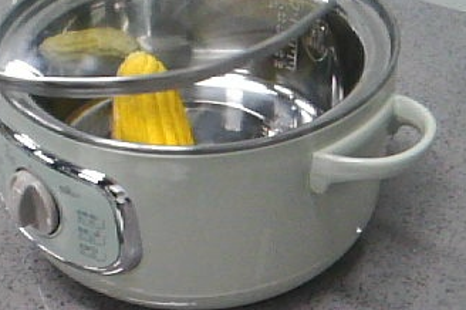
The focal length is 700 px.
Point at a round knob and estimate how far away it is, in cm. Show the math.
Pixel: (30, 201)
Endpoints: (11, 181), (54, 231)
Span in the image = sqrt((54 - 11)^2 + (231 - 181)^2) = 66 px
Real span: about 3.7 cm
Distance from the camera = focal length * real span / span in the image = 700 * 3.7 / 66 = 39.2 cm
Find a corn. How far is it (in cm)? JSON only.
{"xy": [71, 44], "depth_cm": 47.6}
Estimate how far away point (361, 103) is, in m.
0.35
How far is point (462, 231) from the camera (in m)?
0.48
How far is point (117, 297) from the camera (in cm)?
41.8
